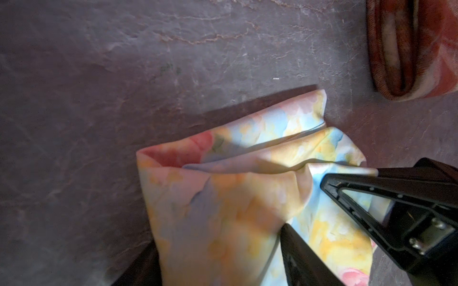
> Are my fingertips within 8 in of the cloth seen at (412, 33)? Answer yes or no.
no
